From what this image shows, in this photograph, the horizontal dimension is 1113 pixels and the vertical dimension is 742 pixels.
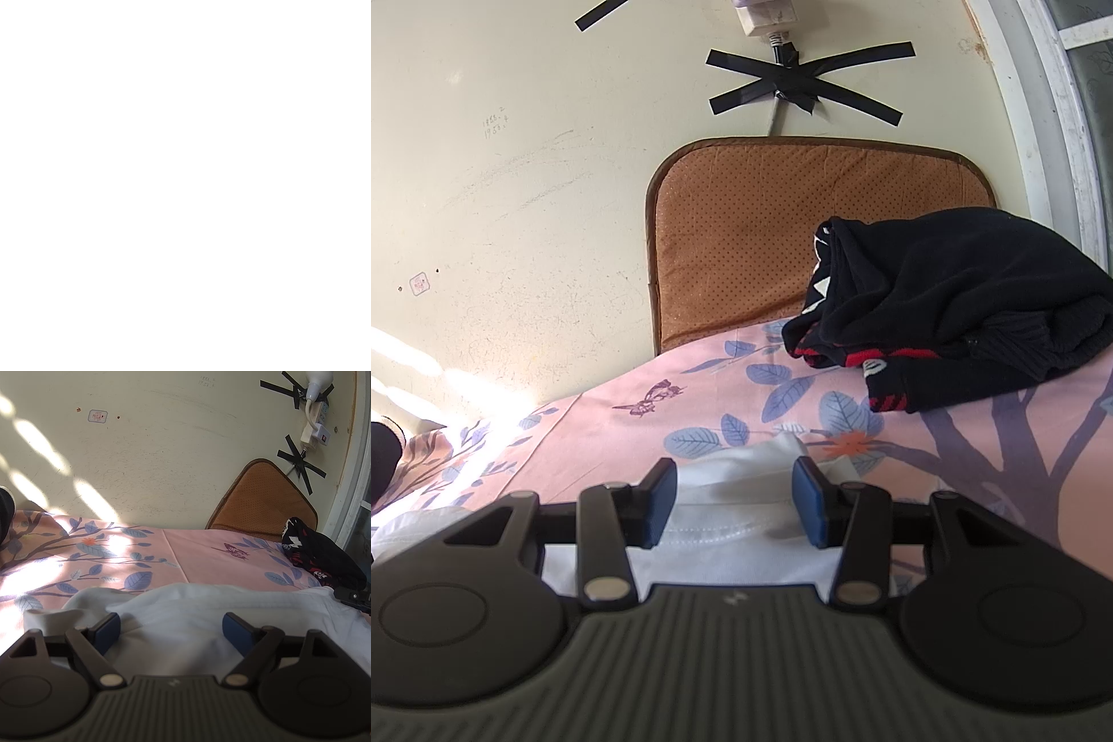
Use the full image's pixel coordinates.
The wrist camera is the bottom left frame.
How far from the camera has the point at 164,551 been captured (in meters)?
0.348

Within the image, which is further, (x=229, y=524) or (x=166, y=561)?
(x=229, y=524)

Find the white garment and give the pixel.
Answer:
(197, 628)

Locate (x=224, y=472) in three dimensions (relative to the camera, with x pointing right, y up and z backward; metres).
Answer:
(0.087, 0.183, -0.435)

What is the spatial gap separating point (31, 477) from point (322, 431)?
2.142 ft

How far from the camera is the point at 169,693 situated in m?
0.053

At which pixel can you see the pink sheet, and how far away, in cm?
[83,565], 25.1 cm

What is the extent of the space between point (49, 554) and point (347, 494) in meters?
0.824

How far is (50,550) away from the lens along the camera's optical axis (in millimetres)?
257

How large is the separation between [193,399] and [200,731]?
0.459 metres

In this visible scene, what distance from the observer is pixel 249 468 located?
43.8 cm

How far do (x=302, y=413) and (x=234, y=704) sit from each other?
0.633 m

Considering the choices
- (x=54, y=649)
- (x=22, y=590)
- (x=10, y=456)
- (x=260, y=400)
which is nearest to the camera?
(x=54, y=649)

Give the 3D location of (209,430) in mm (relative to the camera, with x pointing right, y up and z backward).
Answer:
(52, 255, -378)

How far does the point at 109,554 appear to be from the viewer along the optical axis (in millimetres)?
294

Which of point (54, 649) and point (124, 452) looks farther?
point (124, 452)

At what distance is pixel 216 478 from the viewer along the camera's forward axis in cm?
43.8

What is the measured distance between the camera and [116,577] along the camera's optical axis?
0.814 feet

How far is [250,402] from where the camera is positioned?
365 millimetres
